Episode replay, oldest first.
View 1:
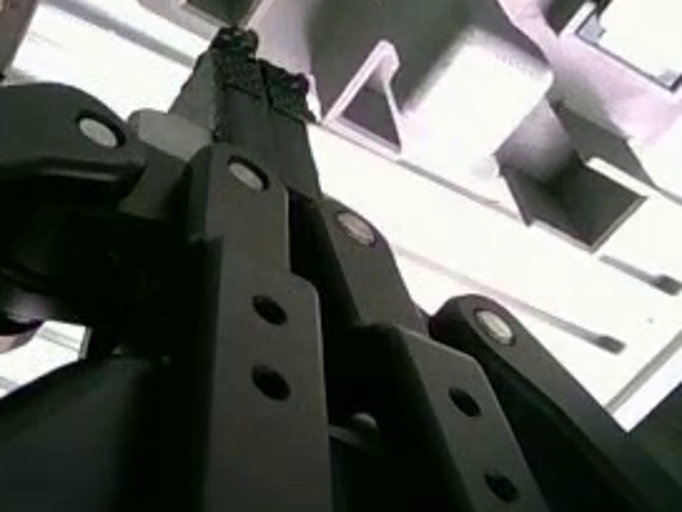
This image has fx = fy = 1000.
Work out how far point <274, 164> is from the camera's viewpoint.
13cm
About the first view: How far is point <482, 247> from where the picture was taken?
46cm
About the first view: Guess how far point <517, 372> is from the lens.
12cm
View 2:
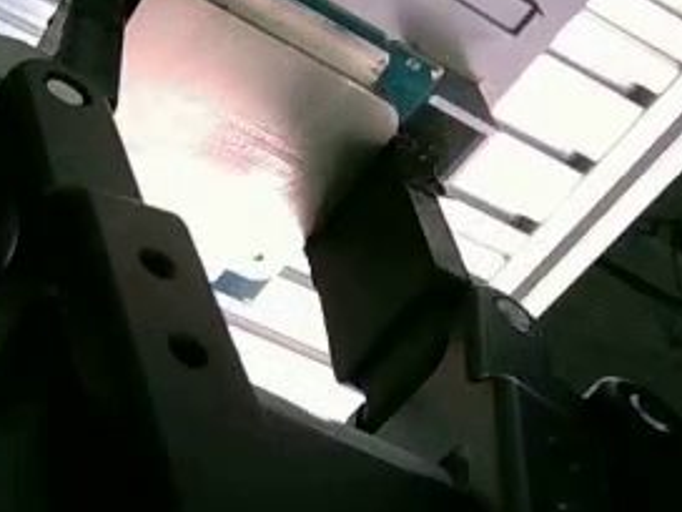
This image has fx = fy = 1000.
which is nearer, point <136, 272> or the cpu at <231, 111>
point <136, 272>
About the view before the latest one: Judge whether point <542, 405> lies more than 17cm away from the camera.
no
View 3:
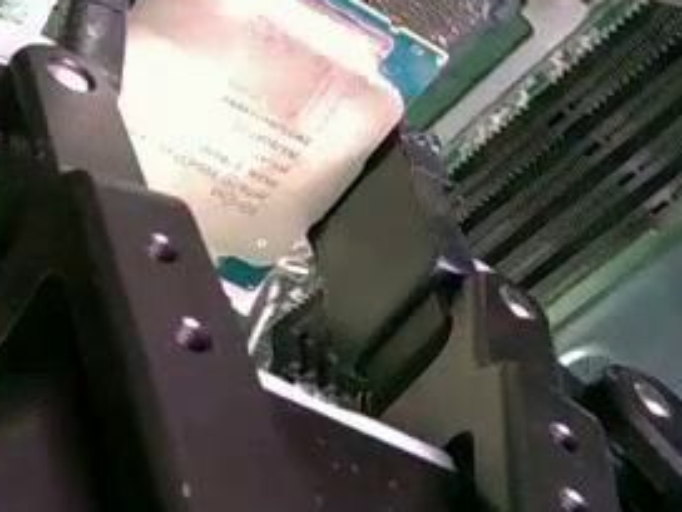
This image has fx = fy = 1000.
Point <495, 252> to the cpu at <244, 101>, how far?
8cm
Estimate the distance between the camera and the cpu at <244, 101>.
14cm
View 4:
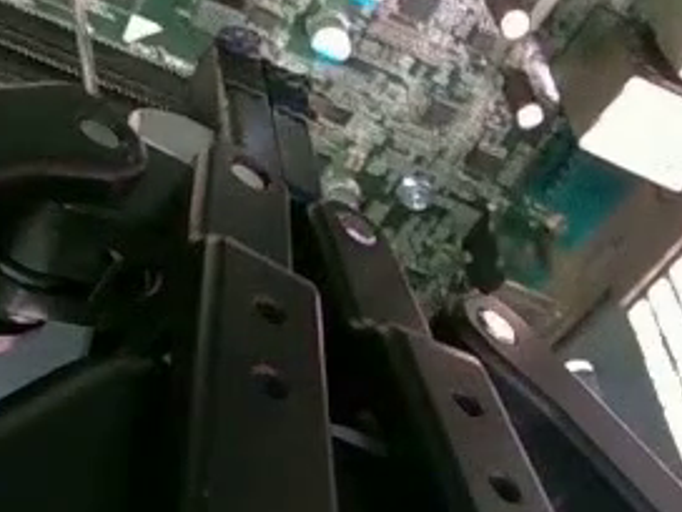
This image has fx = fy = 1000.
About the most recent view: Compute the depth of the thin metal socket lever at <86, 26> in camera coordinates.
20cm
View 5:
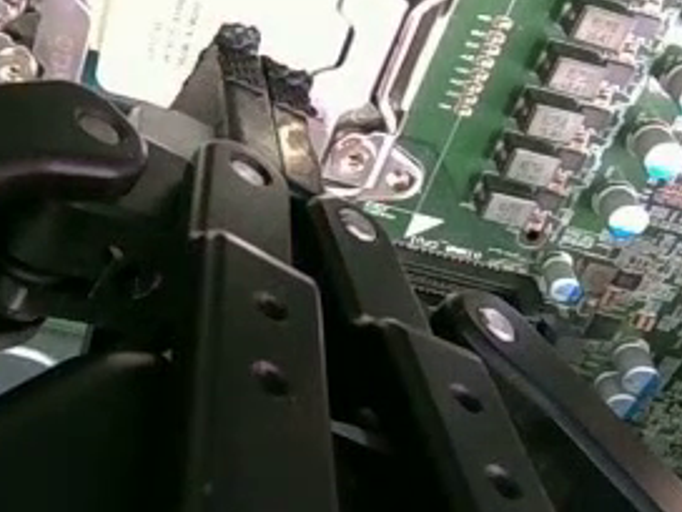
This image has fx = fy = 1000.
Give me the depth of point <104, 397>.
8cm
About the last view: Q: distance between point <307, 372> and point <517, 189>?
13cm
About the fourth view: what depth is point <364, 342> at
11cm
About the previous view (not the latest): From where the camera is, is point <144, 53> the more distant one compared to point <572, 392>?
yes
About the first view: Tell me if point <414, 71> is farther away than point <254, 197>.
yes
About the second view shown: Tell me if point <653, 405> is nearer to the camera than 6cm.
no
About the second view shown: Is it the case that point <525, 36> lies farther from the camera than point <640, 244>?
no
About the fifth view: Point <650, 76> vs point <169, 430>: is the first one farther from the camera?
yes
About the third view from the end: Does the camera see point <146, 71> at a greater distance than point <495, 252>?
no
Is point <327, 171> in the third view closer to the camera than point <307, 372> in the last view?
no
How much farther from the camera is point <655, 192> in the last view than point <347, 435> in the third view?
13cm
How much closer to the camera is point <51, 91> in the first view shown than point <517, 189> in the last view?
10cm
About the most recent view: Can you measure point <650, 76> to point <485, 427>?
13cm
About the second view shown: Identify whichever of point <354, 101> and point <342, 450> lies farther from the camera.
point <354, 101>
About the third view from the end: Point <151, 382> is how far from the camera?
7cm
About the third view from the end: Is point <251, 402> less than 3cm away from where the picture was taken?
no
